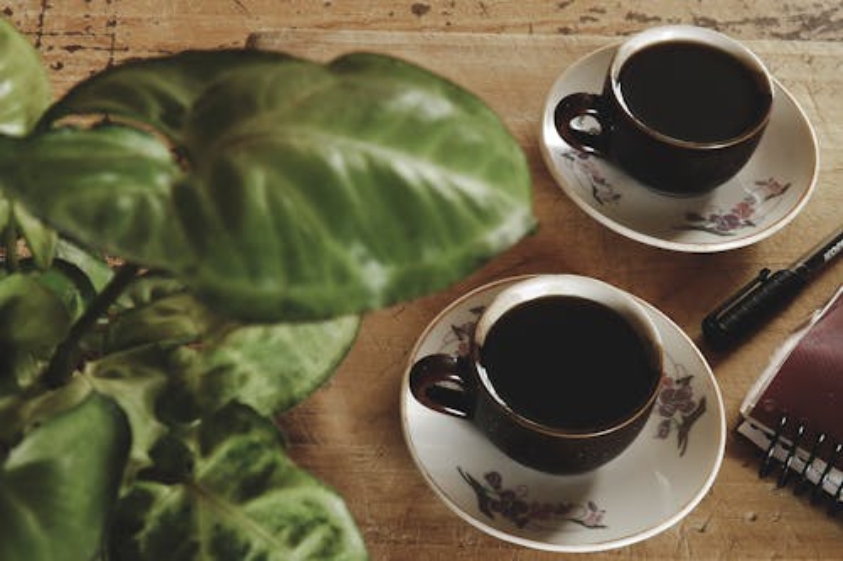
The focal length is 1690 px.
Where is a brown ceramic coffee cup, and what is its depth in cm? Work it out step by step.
Pixel: (552, 373)
Edge pixels: (413, 393), (660, 356)
Apparent span = sqrt((660 - 413)^2 + (393 - 356)^2) = 250 px
True span ≈ 10.9 cm
Distance from the camera = focal length * true span / apparent span = 1690 * 10.9 / 250 = 73.7 cm
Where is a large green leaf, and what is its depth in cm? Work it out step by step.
Pixel: (223, 351)
Edge pixels: (102, 334), (334, 368)
Apparent span = sqrt((334 - 102)^2 + (368 - 334)^2) = 234 px
True span ≈ 8.9 cm
Distance from the camera = focal length * true span / apparent span = 1690 * 8.9 / 234 = 64.3 cm
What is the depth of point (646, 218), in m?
0.858
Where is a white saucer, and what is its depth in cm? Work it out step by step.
Pixel: (587, 496)
Edge pixels: (408, 445), (719, 465)
Apparent span = sqrt((719 - 408)^2 + (465 - 445)^2) = 312 px
True span ≈ 13.8 cm
Distance from the camera = focal length * true span / apparent span = 1690 * 13.8 / 312 = 74.8 cm
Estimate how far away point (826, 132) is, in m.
0.886
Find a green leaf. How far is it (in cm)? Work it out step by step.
Pixel: (284, 179)
Edge pixels: (0, 159), (526, 194)
Apparent span = sqrt((526 - 0)^2 + (194 - 159)^2) = 527 px
True span ≈ 16.3 cm
Distance from the camera = focal length * true span / apparent span = 1690 * 16.3 / 527 = 52.3 cm
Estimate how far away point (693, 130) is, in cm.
85.4
